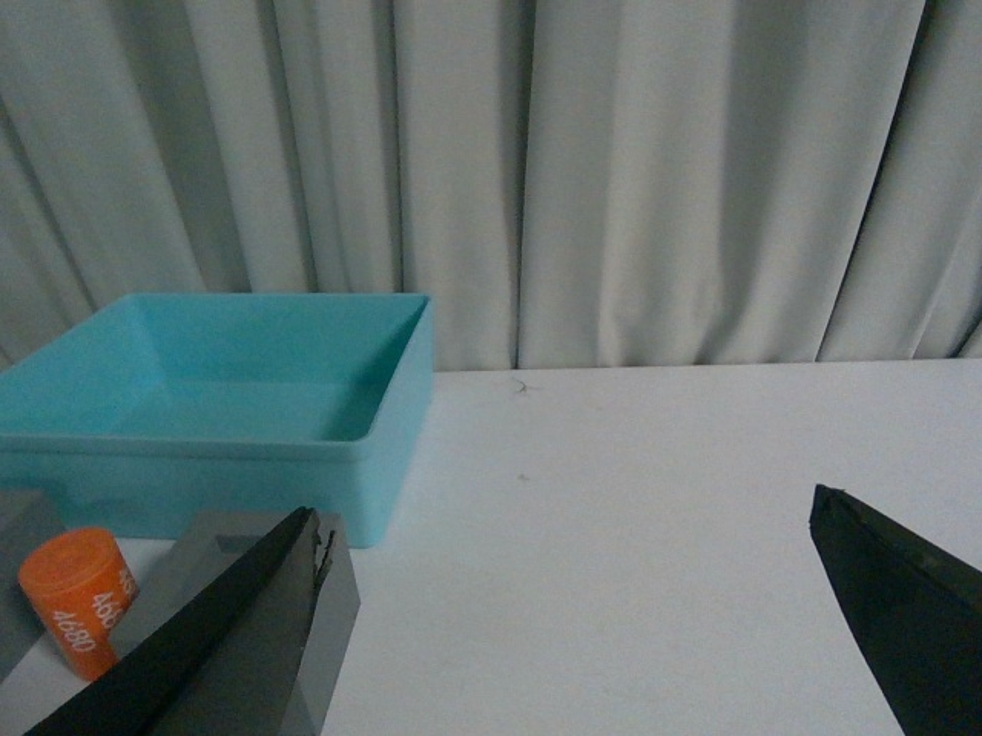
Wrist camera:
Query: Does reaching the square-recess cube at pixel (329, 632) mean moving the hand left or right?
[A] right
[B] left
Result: B
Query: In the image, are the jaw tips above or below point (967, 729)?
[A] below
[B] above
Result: B
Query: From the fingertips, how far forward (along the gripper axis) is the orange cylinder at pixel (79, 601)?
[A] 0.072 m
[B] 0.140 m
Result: B
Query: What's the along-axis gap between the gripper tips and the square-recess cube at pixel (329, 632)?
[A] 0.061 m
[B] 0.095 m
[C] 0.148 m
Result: C
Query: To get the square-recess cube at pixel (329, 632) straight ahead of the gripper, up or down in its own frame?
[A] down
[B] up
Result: A
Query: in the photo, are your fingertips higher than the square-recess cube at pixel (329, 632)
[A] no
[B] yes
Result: B
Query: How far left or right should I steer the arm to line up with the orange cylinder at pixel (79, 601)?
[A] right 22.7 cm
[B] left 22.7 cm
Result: B
